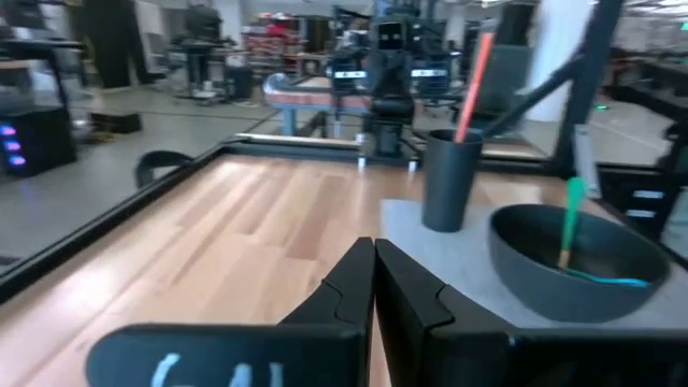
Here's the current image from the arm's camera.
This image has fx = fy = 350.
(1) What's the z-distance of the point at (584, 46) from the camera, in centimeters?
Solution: 63.3
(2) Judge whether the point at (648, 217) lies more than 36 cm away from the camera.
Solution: Yep.
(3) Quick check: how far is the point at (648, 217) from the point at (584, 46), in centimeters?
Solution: 39.0
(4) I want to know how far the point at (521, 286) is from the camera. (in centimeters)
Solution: 31.4
